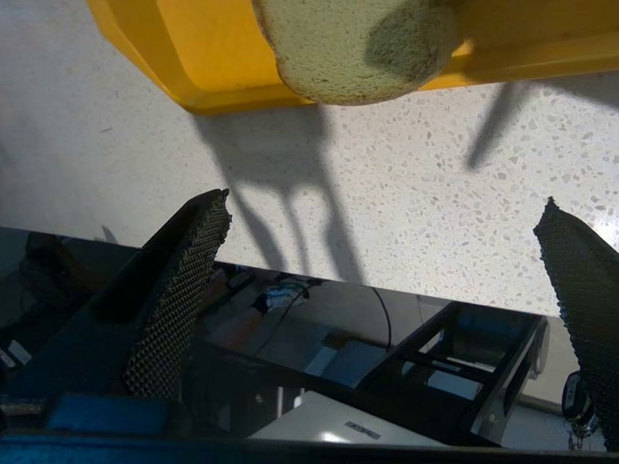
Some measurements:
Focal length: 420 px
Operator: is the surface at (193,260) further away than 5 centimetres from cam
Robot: Yes.
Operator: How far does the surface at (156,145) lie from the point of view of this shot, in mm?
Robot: 381 millimetres.
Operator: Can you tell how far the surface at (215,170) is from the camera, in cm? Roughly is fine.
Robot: 35 centimetres.
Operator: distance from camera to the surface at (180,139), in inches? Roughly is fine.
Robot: 14 inches.
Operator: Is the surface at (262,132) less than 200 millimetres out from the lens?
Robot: No.
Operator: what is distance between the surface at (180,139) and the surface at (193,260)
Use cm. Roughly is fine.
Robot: 28 centimetres.
